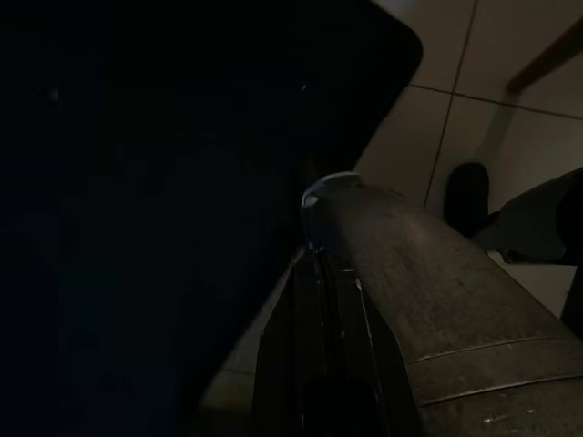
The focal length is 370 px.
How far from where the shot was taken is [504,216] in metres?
0.488

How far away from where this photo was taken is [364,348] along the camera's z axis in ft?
0.239

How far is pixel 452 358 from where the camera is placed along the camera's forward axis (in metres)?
0.103

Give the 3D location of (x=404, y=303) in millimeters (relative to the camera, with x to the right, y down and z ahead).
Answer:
(38, 28, 122)

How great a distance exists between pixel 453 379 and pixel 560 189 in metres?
0.342

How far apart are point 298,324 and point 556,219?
377mm

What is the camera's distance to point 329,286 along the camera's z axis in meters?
0.087

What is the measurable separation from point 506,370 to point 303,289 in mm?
56

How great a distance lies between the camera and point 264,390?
0.071 metres

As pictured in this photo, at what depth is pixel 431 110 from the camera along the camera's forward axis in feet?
2.103

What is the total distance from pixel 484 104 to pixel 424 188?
0.178m

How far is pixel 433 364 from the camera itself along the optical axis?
10.3 cm

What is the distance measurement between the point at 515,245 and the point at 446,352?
1.426 feet

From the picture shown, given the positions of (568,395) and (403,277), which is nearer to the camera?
(568,395)

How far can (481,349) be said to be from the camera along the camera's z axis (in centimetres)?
10.2

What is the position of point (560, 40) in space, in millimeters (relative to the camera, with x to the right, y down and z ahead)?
(388, -257, 520)

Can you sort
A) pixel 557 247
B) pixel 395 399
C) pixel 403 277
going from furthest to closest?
pixel 557 247, pixel 403 277, pixel 395 399

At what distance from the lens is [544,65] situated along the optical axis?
57.4 cm

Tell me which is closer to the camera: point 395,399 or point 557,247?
point 395,399

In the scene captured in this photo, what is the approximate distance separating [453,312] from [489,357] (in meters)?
0.017

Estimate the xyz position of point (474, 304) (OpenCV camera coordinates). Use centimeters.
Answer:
(5.8, 2.7, 11.4)

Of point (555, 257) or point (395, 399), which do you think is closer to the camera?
point (395, 399)

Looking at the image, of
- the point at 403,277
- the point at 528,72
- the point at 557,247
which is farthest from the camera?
the point at 528,72
